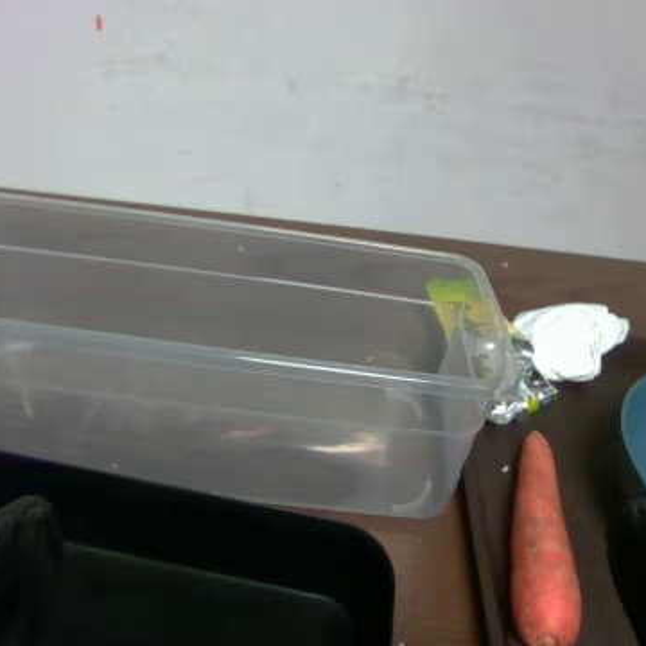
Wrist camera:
The side offset from the fingertips to the carrot located at [544, 582] works out to 8.8 centimetres to the right.
Distance from the fingertips to the white tissue located at [576, 331]: 38.8 centimetres.
On the wrist cam picture, the carrot located at [544, 582] is away from where the fingers aim, vertically, by 13.7 centimetres down.
